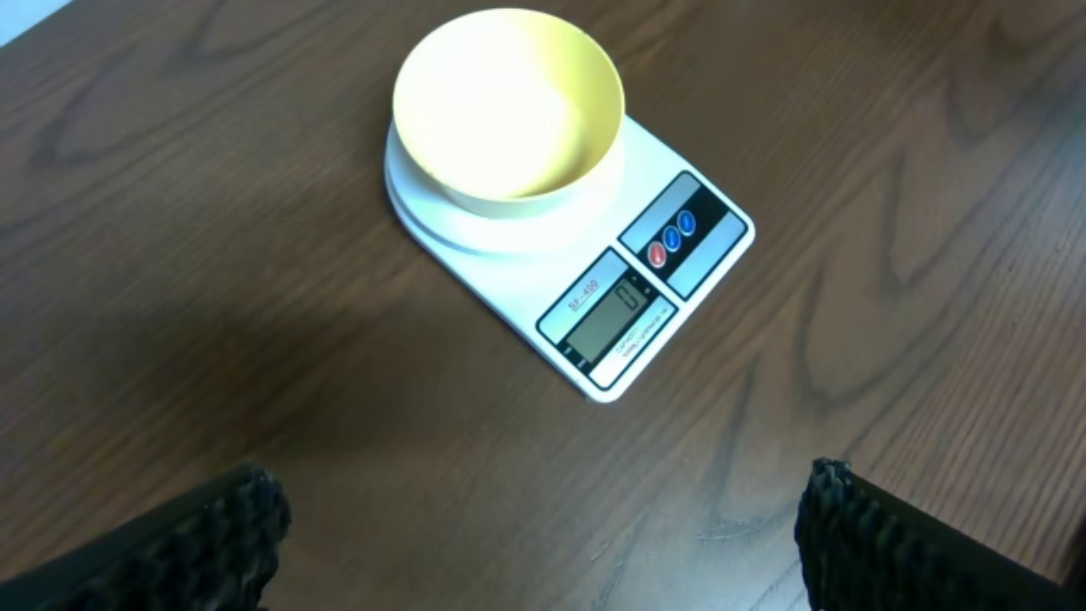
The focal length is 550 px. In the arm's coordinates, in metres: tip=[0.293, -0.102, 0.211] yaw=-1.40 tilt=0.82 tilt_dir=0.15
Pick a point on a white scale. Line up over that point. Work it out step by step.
White scale: pixel (594, 272)
Going straight down, the gripper lands at: (537, 509)
Offset right in the picture ~ 0.031 m
Offset up in the picture ~ 0.130 m
Picture right, in the arm's axes = (cos(yaw), sin(yaw)) = (cos(-1.40), sin(-1.40)) = (0.170, -0.985)
Picture up, in the arm's axes = (-sin(yaw), cos(yaw)) = (0.985, 0.170)
Move = offset right * picture right + offset up * picture up = 0.031 * (0.170, -0.985) + 0.130 * (0.985, 0.170) = (0.133, -0.008) m
New position = tip + move = (0.293, -0.102) + (0.133, -0.008) = (0.426, -0.110) m
Distance to move = sqrt(0.133**2 + (-0.008)**2) = 0.133 m
Lined up before moving (within 0.02 m)? 0.133 >= 0.02, so no
